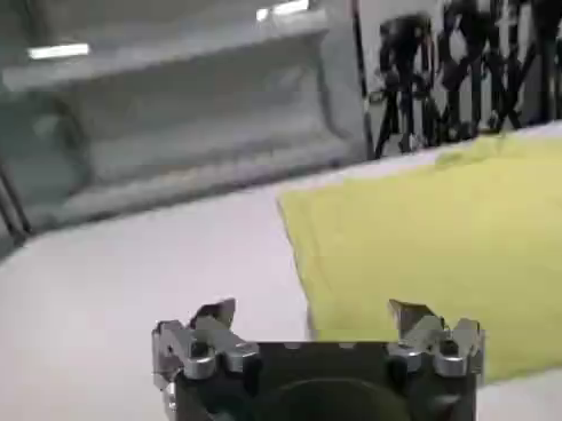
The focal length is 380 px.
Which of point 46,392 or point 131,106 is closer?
point 46,392

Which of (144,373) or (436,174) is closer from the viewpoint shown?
(144,373)

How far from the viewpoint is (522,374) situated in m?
0.222

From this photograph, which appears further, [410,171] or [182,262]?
[410,171]

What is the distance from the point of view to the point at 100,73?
101.1cm

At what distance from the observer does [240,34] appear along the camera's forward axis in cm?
102.5

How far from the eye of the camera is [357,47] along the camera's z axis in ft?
3.124

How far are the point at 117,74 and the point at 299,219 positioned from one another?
113.8 centimetres

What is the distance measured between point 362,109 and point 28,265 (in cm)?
82.1

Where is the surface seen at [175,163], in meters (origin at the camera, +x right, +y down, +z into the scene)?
(-0.371, -0.167, 1.346)

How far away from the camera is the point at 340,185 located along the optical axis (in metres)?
0.605

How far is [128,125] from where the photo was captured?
1.398 meters

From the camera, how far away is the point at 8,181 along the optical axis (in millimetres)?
968

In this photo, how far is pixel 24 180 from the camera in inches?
40.78

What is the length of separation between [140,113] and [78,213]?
1.537 feet

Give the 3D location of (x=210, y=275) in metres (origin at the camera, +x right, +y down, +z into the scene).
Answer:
(-0.078, 0.071, 0.416)

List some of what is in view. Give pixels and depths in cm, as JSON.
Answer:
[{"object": "T-shirt", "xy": [493, 252], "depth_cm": 34.6}]

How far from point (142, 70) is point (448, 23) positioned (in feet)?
3.414
